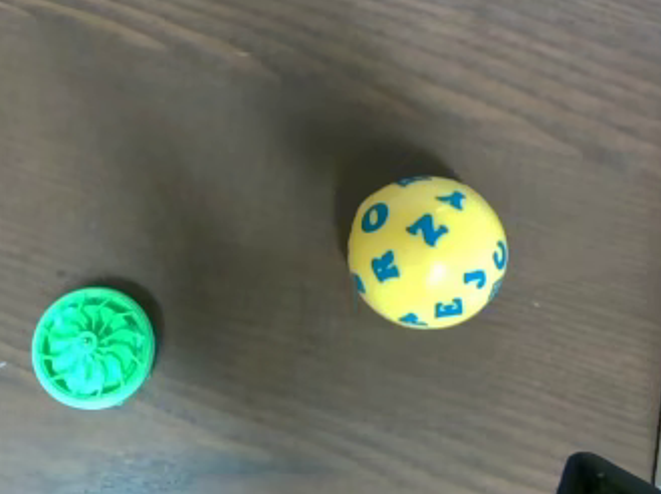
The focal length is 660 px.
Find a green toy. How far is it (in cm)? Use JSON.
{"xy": [93, 336], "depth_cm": 27.6}
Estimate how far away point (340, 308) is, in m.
0.31
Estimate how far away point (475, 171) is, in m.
0.33
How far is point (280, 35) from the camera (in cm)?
34.5
